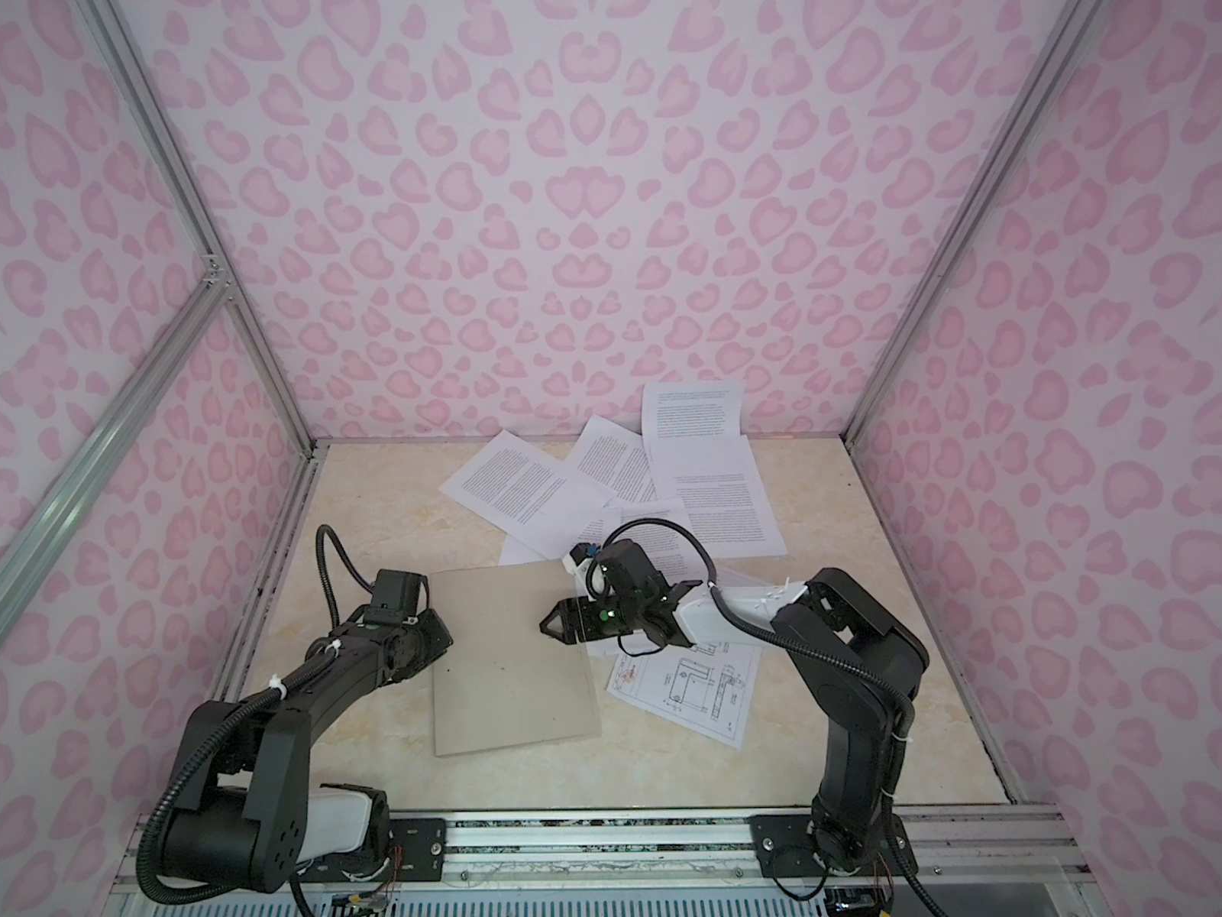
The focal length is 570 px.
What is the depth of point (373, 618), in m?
0.72
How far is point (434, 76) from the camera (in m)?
0.78
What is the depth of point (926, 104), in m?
0.79
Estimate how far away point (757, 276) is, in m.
0.99
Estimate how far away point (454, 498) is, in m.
1.14
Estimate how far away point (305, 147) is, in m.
0.84
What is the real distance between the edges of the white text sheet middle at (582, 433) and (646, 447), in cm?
14.0
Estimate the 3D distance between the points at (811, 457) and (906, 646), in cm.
75.7
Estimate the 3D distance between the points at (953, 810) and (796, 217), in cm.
89.8
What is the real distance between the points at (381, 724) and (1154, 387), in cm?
107.9
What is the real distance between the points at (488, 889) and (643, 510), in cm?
65.7
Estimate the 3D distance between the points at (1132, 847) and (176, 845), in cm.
101.8
